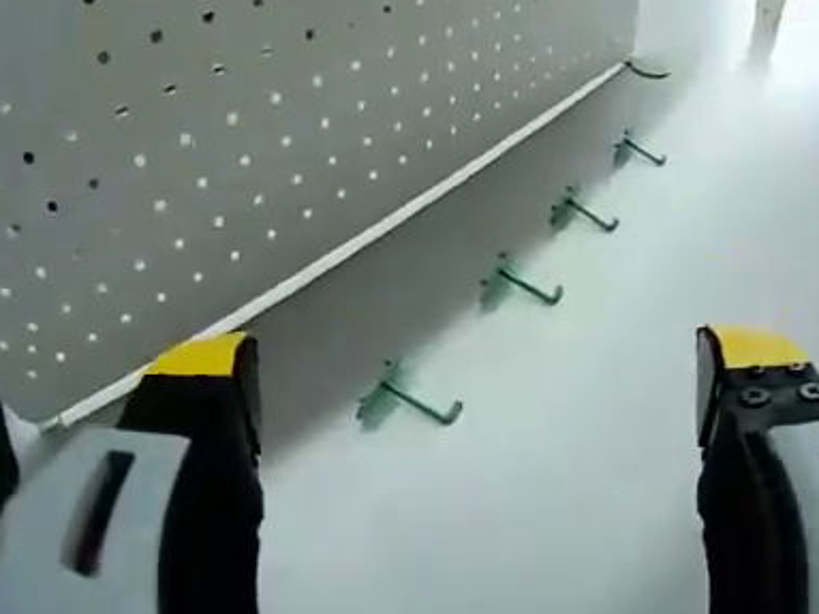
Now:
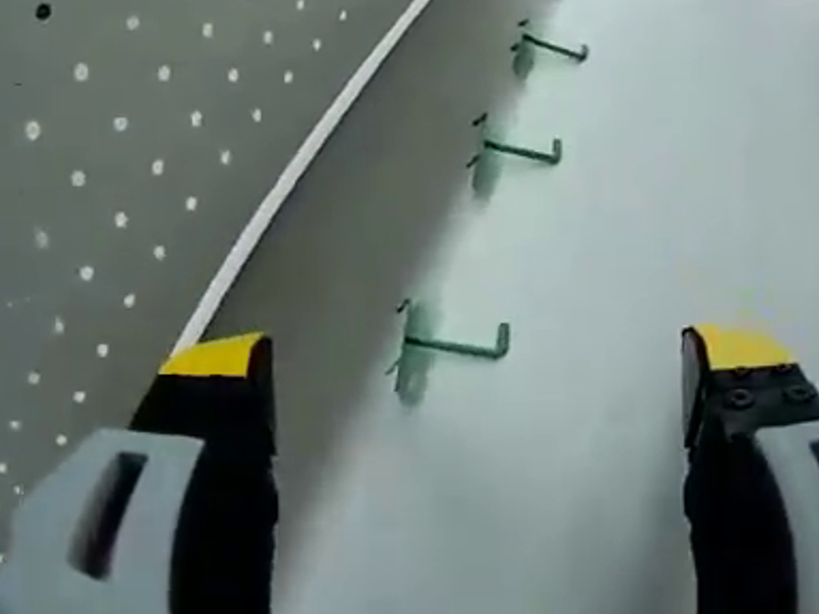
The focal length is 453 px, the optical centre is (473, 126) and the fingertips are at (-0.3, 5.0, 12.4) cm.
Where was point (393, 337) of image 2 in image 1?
[371, 379]
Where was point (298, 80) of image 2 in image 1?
[349, 198]
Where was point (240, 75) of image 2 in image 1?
[302, 181]
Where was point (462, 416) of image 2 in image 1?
[401, 452]
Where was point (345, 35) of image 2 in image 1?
[402, 173]
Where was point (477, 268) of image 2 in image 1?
[461, 358]
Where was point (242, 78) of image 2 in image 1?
[303, 183]
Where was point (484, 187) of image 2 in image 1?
[489, 304]
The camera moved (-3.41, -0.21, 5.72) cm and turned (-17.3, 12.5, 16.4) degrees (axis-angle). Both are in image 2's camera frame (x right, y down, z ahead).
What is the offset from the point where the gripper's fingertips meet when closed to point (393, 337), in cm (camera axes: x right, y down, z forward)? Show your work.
Match in image 1: (371, 379)
Lens distortion: too large to triangulate
Depth by eye: about 17.1 cm
Right of the camera: about -3.3 cm
Down from the camera: about 8.7 cm
Offset = (right, down, depth) - fingertips = (-3.3, 8.7, 17.1) - (-0.3, 5.0, 12.4) = (-3.0, 3.7, 4.7) cm
Would the fingertips close on that exact spot? no
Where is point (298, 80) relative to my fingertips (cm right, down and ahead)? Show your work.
Match in image 1: (349, 198)
Lens distortion: too large to triangulate
Depth by eye: about 21.7 cm
Right of the camera: about -8.9 cm
Down from the camera: about -2.3 cm
Offset = (right, down, depth) - fingertips = (-8.9, -2.3, 21.7) - (-0.3, 5.0, 12.4) = (-8.6, -7.3, 9.3) cm
Would the fingertips close on that exact spot? no
